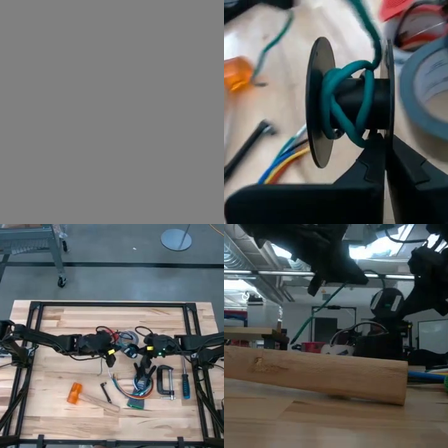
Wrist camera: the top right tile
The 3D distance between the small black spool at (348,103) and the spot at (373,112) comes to 0.6 inches.
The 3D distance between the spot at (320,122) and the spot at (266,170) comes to 7.3 inches.
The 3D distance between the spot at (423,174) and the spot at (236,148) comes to 12.5 inches.
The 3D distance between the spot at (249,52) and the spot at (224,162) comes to 9.0 inches.
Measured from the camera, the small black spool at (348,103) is 4.3 inches away.
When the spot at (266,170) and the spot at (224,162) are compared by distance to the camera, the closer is the spot at (266,170).
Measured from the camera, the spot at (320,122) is 4.3 inches away.
